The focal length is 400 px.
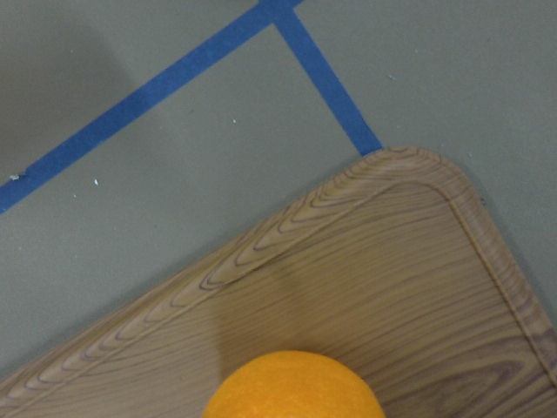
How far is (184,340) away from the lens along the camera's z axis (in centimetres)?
16.9

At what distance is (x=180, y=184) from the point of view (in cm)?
17.9

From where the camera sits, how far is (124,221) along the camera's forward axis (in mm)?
180

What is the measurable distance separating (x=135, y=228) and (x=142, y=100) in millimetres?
56

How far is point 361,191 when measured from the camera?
0.17 metres

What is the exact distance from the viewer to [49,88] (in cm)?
17.6

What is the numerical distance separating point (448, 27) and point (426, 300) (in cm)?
11.7

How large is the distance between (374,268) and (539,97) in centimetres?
10.5

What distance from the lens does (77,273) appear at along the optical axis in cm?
18.1

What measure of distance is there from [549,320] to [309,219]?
119mm

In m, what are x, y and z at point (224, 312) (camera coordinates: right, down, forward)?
(-0.023, 0.042, 0.168)

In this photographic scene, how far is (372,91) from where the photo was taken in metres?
0.18

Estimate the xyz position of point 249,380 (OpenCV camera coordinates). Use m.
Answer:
(-0.010, 0.058, 0.139)

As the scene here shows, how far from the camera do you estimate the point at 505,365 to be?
16.7cm

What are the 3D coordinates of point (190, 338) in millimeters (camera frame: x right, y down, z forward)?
(-37, 53, 169)

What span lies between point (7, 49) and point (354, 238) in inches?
6.73

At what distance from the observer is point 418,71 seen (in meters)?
0.18

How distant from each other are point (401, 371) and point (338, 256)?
0.180ft
